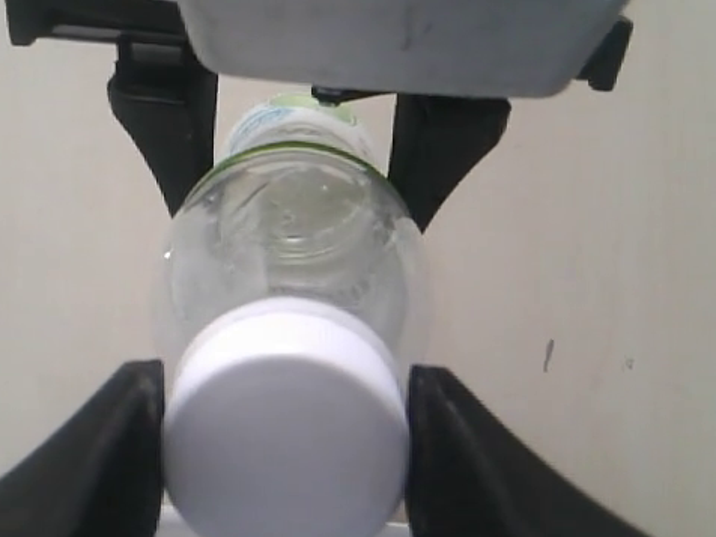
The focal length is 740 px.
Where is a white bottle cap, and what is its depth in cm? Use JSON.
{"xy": [285, 424], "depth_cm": 10.5}
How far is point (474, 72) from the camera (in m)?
0.120
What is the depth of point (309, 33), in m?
0.117
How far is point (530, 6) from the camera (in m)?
0.111
